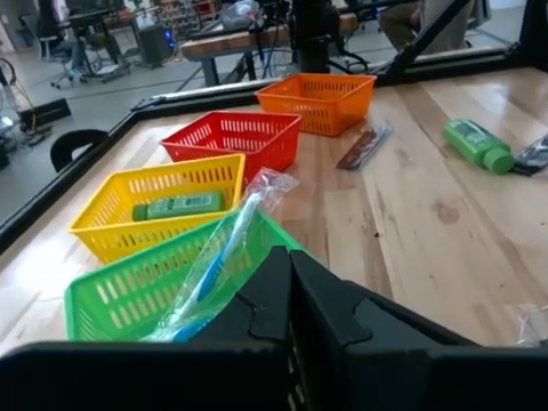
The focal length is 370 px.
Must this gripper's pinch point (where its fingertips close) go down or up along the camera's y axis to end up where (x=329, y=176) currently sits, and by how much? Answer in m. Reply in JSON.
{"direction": "up", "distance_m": 0.060}

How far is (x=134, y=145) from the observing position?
77.3 cm

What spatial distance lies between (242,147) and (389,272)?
376mm

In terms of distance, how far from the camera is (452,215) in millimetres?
397

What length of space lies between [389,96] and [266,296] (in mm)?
768

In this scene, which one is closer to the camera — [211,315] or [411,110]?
[211,315]

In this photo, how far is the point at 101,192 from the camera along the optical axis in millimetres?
439

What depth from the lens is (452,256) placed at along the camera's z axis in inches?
13.34

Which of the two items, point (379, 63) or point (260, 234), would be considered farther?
point (379, 63)

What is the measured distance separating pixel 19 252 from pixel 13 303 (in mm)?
110

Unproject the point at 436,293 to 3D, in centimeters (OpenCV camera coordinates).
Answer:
(13.0, 7.1, 30.2)

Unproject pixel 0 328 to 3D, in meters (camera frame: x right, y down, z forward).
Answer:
(-0.277, 0.124, 0.355)

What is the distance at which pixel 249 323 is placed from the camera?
0.063 meters

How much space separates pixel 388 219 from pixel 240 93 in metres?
0.660

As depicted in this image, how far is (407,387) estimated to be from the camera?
39 millimetres

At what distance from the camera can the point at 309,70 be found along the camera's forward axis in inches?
27.92

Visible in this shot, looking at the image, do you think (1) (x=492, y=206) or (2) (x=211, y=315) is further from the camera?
(1) (x=492, y=206)

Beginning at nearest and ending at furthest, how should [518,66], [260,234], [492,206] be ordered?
1. [260,234]
2. [492,206]
3. [518,66]

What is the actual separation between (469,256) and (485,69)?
628 mm

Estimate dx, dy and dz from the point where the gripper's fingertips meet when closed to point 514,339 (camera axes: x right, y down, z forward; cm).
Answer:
(16.0, 7.2, 14.9)

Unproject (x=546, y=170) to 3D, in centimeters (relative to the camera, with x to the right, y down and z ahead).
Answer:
(31.1, -4.0, 43.7)

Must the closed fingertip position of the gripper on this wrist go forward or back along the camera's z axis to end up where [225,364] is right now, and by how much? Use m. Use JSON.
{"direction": "back", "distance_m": 0.076}

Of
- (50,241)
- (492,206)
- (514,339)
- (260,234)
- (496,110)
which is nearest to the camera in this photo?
(514,339)

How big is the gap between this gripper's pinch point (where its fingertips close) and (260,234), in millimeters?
227

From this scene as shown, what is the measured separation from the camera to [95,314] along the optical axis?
30.2 centimetres

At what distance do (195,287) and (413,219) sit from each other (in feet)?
0.790

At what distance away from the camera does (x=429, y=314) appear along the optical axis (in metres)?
0.287
